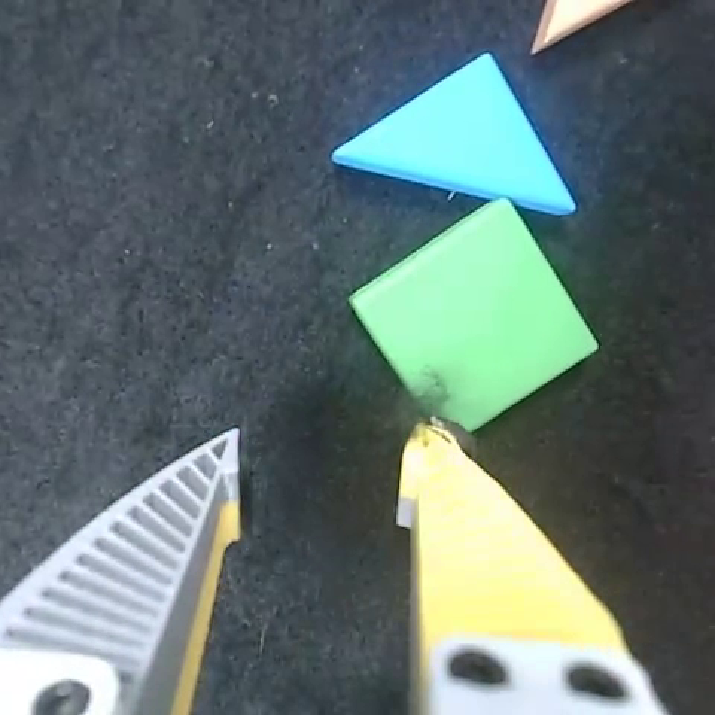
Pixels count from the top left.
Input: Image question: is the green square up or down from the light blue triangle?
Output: Down.
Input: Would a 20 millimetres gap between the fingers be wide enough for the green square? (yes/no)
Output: No.
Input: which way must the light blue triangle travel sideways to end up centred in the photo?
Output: Left.
